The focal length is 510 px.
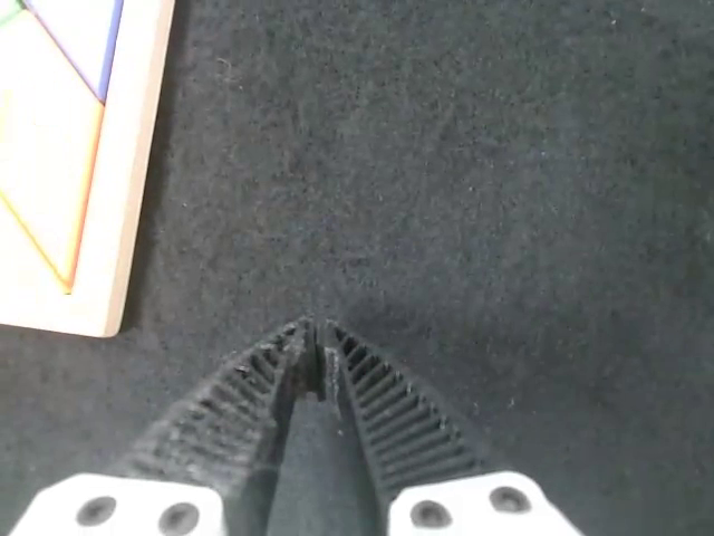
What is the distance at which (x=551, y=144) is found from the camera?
147 millimetres

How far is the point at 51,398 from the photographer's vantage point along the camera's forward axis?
0.153 meters

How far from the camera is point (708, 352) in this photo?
14.0cm

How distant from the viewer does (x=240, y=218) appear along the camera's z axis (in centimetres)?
15.2

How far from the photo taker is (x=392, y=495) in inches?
3.10

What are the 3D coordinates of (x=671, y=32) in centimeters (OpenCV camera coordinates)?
(9.2, -6.5, 14.4)

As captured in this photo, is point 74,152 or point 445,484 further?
point 74,152

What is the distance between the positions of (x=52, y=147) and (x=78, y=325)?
51mm

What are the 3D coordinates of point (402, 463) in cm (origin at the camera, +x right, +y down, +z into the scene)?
(0.9, 3.4, 8.4)

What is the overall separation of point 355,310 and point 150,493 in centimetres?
8.3

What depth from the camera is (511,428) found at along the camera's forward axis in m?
0.146

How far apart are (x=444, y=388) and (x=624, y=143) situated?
8.7cm

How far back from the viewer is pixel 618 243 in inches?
5.71

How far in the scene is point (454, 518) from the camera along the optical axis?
0.240 feet

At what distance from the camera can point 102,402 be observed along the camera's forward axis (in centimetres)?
15.2

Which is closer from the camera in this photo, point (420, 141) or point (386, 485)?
point (386, 485)

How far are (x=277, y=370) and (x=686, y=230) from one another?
119 millimetres

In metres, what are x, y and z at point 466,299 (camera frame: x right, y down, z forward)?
(0.034, 0.012, 0.148)

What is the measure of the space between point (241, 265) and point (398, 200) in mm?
51

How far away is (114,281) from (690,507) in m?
0.171
